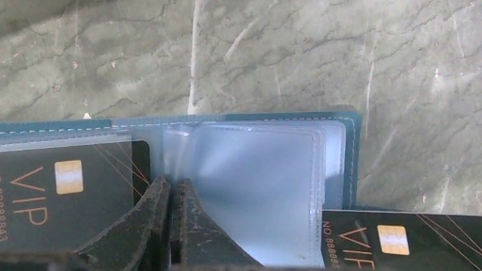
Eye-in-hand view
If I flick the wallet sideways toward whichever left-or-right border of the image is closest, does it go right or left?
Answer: left
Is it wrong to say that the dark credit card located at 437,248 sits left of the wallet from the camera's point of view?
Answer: yes
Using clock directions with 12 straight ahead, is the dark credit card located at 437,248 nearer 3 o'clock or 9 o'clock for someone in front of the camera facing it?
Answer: 9 o'clock
